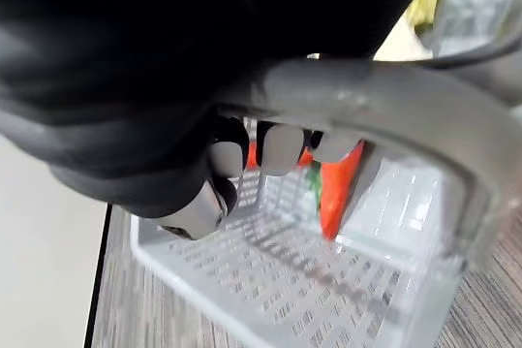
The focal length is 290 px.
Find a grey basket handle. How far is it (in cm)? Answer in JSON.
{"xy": [424, 112], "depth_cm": 4.9}
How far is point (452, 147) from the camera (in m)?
0.050
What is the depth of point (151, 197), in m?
0.078
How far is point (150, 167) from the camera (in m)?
0.070
